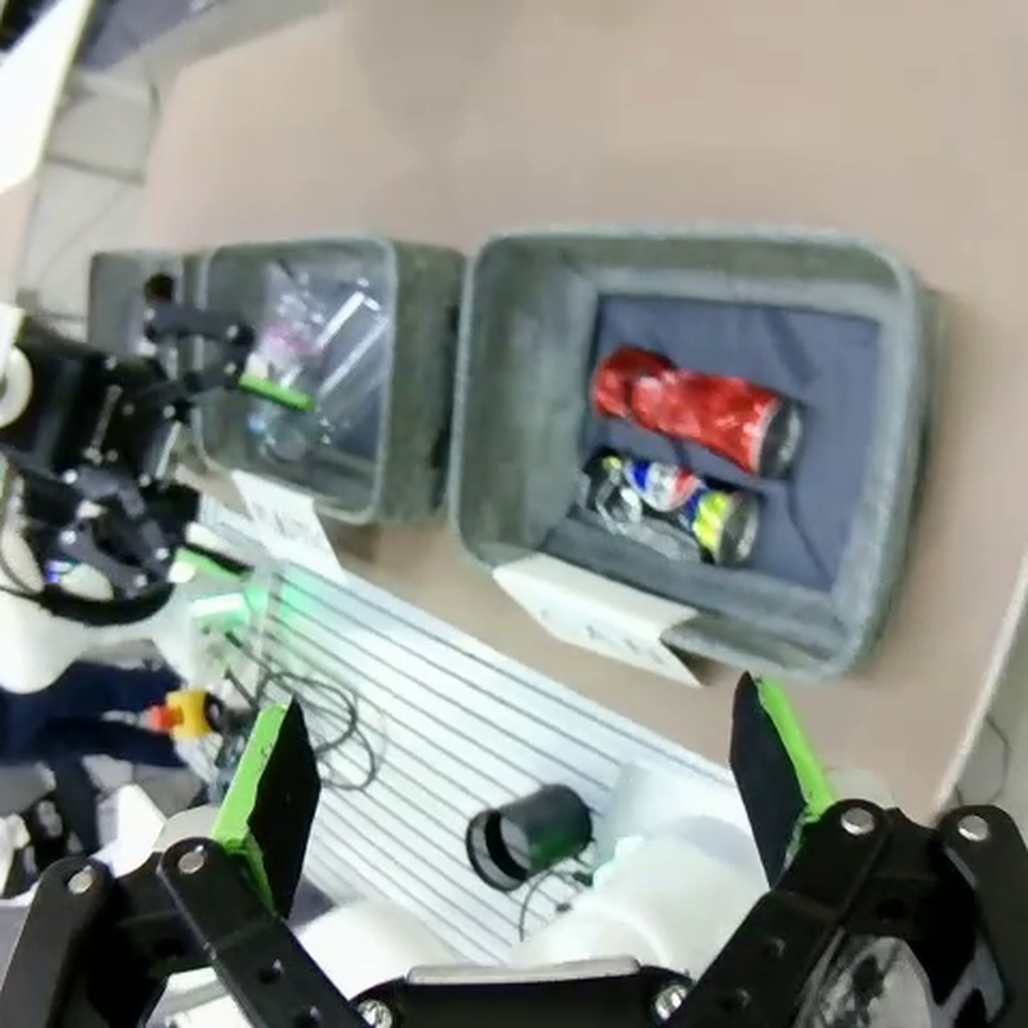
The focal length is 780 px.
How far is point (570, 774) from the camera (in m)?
0.755
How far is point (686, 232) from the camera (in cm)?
38.8
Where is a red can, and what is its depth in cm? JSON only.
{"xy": [739, 418], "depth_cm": 43.1}
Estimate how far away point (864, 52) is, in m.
0.410
